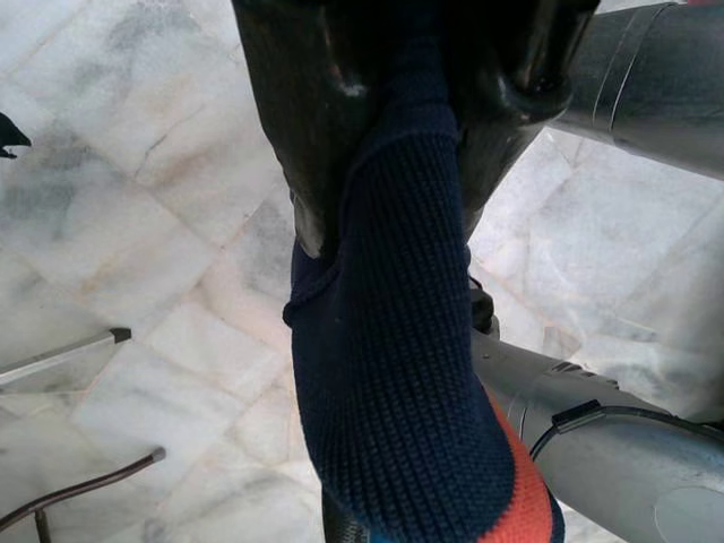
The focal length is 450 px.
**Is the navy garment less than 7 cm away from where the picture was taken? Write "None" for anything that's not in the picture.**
yes

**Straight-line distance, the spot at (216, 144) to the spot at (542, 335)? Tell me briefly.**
As the crow flies, the spot at (216, 144) to the spot at (542, 335) is 75.2 cm.

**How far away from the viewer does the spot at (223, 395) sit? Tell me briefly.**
In this image, the depth of the spot at (223, 395) is roughly 95.9 cm.

